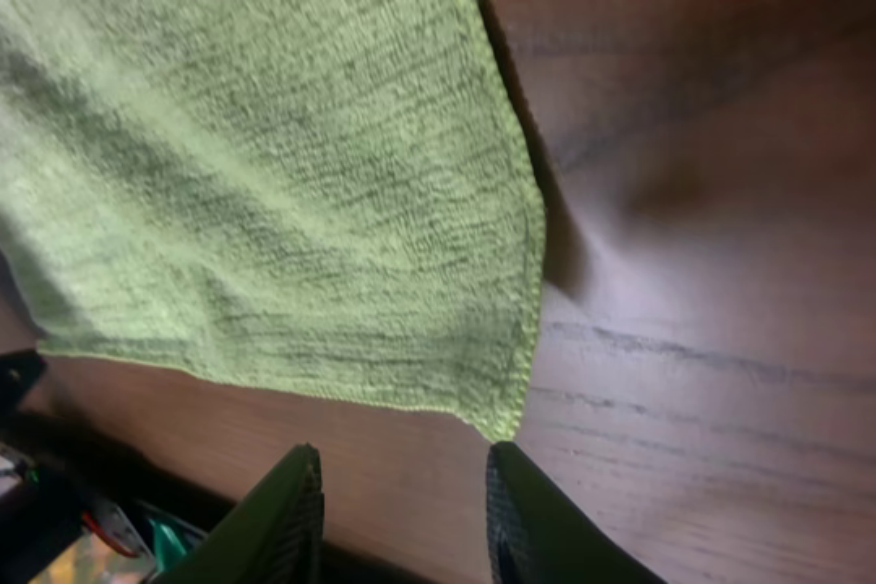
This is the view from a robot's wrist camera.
Before approaching the green cloth at pixel (242, 169), the arm must first move 0.05 m to the left and 0.04 m up.
